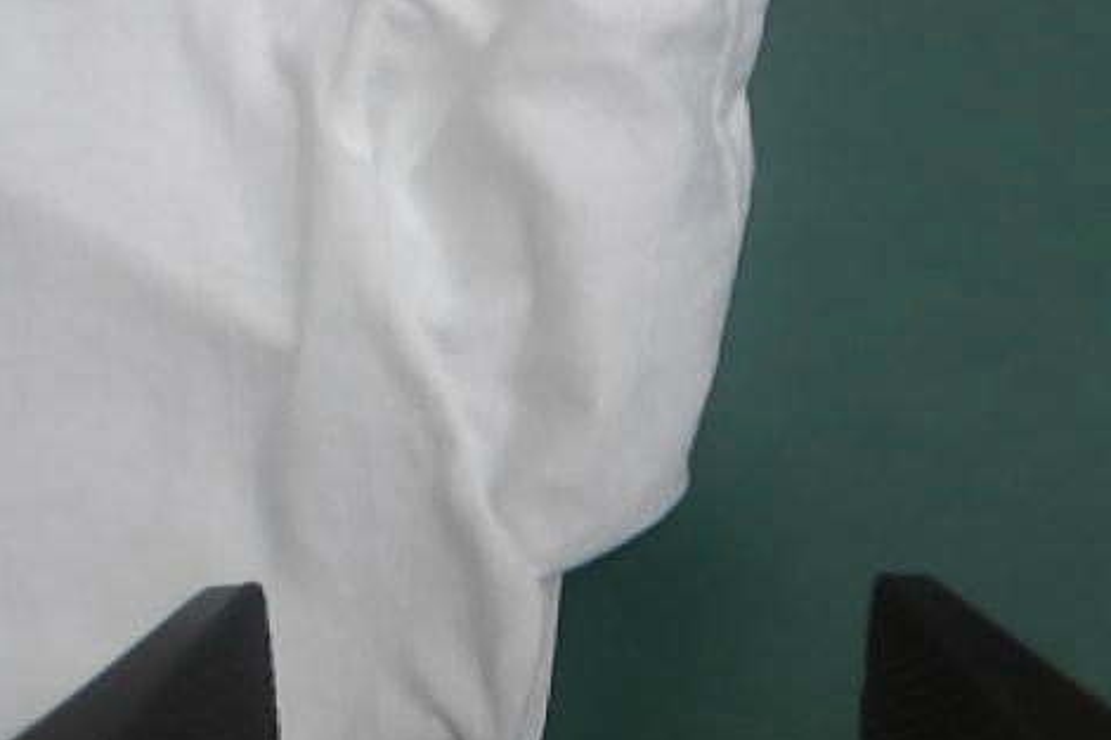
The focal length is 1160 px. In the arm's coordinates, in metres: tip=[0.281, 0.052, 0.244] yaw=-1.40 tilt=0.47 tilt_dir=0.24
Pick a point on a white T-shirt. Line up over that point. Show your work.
White T-shirt: pixel (270, 199)
Where the gripper would land: (568, 569)
Gap right in the picture ≈ -0.075 m
Gap up in the picture ≈ 0.088 m
Picture right, in the arm's axes = (cos(yaw), sin(yaw)) = (cos(-1.40), sin(-1.40)) = (0.170, -0.985)
Picture up, in the arm's axes = (-sin(yaw), cos(yaw)) = (0.985, 0.170)
Move = gap right × picture right + gap up × picture up = -0.075 × (0.170, -0.985) + 0.088 × (0.985, 0.170) = (0.074, 0.089) m
Target = tip + move = (0.281, 0.052) + (0.074, 0.089) = (0.355, 0.141) m
Length of the move = √(0.074² + 0.089²) = 0.116 m
Lined up already (within 0.02 m)? 0.116 ≥ 0.02, so no
